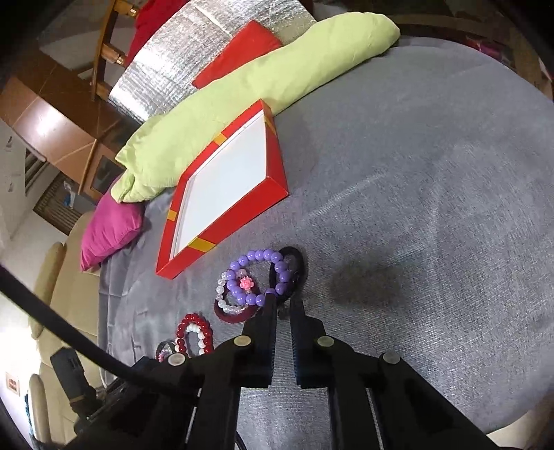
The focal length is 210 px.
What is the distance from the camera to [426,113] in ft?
0.483

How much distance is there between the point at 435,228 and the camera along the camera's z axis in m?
0.110

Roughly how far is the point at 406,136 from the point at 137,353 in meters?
0.523

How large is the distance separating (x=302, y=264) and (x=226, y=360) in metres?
0.105

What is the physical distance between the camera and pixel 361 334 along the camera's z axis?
11.5 cm

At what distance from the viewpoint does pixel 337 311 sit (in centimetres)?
13.1

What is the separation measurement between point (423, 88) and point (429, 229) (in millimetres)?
200

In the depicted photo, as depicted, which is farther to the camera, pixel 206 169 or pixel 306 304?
pixel 206 169

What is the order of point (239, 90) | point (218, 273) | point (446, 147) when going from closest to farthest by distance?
point (446, 147)
point (218, 273)
point (239, 90)

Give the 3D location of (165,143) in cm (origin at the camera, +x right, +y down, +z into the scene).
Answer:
(-26.8, -23.3, 40.4)

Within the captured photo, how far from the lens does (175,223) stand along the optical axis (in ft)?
1.280

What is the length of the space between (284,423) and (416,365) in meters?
0.102

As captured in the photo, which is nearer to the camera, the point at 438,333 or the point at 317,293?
the point at 438,333

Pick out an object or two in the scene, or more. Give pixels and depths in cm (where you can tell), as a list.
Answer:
- grey bedcover (432, 207): 11.5 cm
- purple bead bracelet (258, 273)
- white floor (225, 183): 31.4 cm
- black loop bracelet (289, 273)

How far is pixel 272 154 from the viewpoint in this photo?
0.224m

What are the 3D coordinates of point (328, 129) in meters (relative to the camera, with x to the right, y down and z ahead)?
(0.058, -0.140, 0.229)

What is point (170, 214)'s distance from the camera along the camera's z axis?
38.9 centimetres

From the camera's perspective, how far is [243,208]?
215 millimetres
